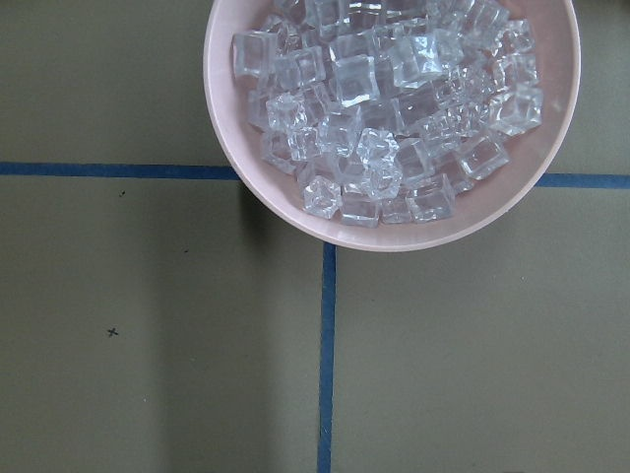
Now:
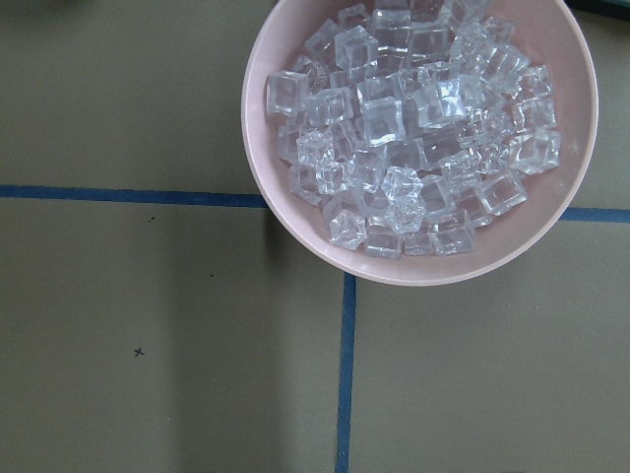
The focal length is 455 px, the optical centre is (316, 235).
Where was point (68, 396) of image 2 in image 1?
[41, 379]
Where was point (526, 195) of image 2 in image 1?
[507, 157]
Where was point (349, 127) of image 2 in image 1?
[323, 90]
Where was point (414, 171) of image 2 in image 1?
[391, 134]
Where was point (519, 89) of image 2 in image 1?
[499, 45]
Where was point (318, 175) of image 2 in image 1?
[290, 141]
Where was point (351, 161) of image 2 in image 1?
[324, 123]
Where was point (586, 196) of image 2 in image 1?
[571, 162]
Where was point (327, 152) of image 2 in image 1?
[299, 116]
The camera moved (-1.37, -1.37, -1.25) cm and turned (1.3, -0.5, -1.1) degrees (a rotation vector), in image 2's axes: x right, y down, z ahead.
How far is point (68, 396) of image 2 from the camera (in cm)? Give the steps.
In image 1: (41, 379)
Lens distortion: small
With the camera's turn undone = (41, 379) rotated by (-1.3, 0.5, 1.1) degrees = (42, 384)
Disparity in x = 42 − 68 = -26 px
Pixels from centre = 42 − 316 = -274 px
Depth = (focal length × move right − pixels from centre × move ahead) / disparity = (455 × (-1.37) − (-274) × (-1.25)) / (-26) = (-623.35 − 342.5) / (-26) = -965.85 / (-26) = 37.1 cm
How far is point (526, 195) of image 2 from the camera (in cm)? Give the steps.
In image 1: (507, 157)
Lens distortion: small
With the camera's turn undone = (507, 157) rotated by (-1.3, 0.5, 1.1) degrees = (512, 171)
Disparity in y = 171 − 195 = -24 px
Pixels from centre = 171 − 235 = -64 px
Depth = (focal length × move down − pixels from centre × move ahead) / disparity = (455 × (-1.37) − (-64) × (-1.25)) / (-24) = (-623.35 − 80) / (-24) = -703.35 / (-24) = 29.3 cm
